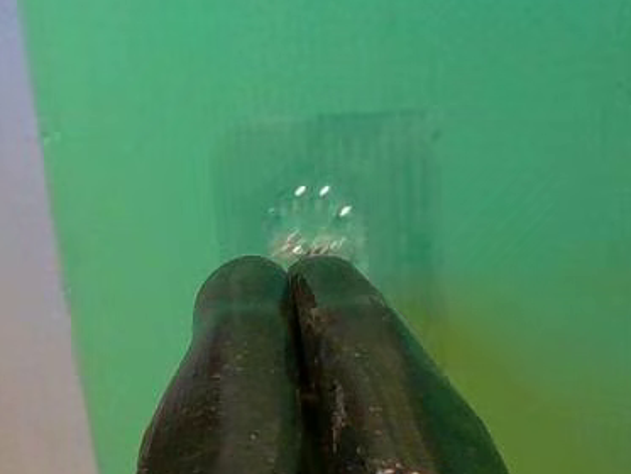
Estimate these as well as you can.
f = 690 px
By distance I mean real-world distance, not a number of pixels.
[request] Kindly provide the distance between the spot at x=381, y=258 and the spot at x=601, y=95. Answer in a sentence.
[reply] The actual distance between the spot at x=381, y=258 and the spot at x=601, y=95 is close to 5 centimeters.
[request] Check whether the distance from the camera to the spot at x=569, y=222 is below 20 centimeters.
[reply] yes
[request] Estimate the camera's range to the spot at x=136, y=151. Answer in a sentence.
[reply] Relative to the camera, the spot at x=136, y=151 sits at a depth of 17 centimeters.
